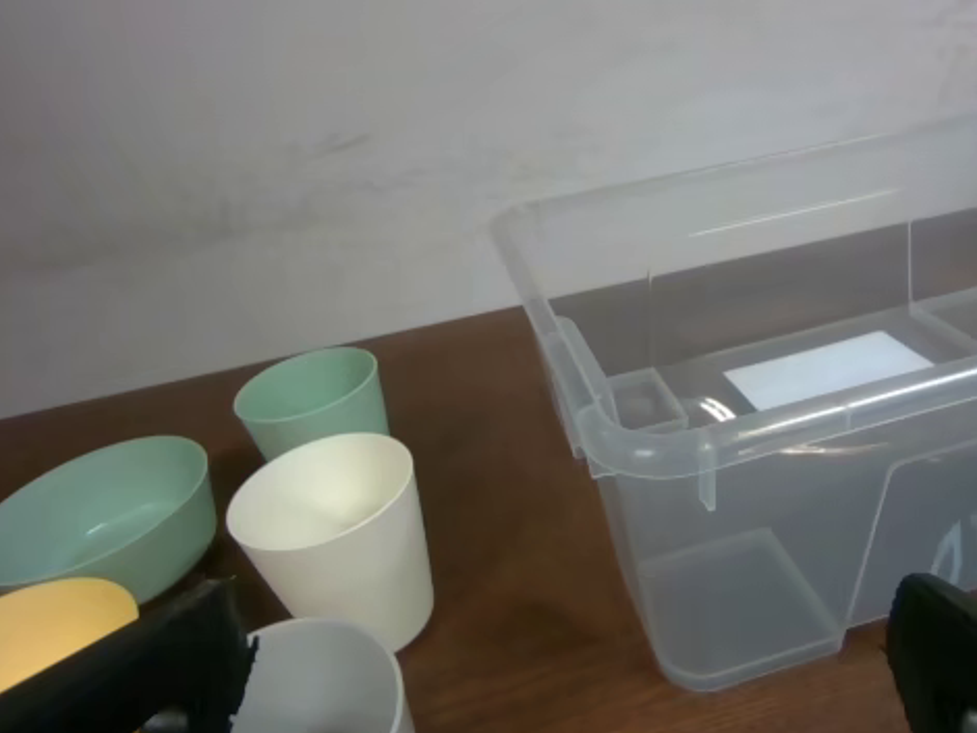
| the white label depth (centimetres) | 45.5 |
| Tool tip up/down in camera frame to the yellow bowl at (25, 630) | down |
| lateral gap from the jaws to the pale green bowl at (113, 520) (centimetres; count right as positive) | -28.6 |
| the yellow bowl at (25, 630) forward offset from the gripper tips along the gripper's pointing direction (centimetres) | 15.0 |
